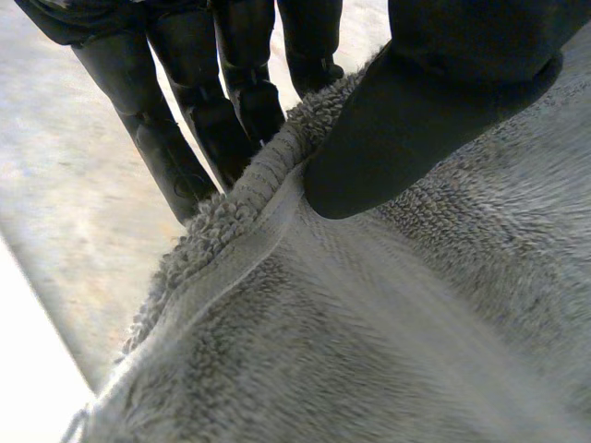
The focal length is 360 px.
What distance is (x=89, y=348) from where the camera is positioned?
538 millimetres

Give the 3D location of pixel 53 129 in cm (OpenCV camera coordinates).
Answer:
(-43.5, -17.0, 64.2)

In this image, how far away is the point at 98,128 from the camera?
64.3 cm

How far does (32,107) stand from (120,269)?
1.169 ft

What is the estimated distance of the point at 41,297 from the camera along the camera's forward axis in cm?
55.4

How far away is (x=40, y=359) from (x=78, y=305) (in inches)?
3.38

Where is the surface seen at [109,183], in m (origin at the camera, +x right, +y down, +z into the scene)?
(-0.319, -0.071, 0.616)

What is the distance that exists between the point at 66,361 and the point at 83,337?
0.122ft

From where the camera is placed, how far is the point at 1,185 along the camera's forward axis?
60.9cm

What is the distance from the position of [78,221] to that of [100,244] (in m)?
0.057

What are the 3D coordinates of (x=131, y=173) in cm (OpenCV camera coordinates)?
(-28.3, -8.9, 62.0)

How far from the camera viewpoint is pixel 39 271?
56.8 cm

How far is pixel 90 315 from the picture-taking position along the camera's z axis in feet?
1.817

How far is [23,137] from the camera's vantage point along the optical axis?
2.091 feet

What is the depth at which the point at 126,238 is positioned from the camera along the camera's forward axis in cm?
59.0

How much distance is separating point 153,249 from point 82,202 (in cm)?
15.2

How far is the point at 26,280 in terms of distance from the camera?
21.98 inches

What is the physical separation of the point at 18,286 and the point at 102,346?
6.31 inches
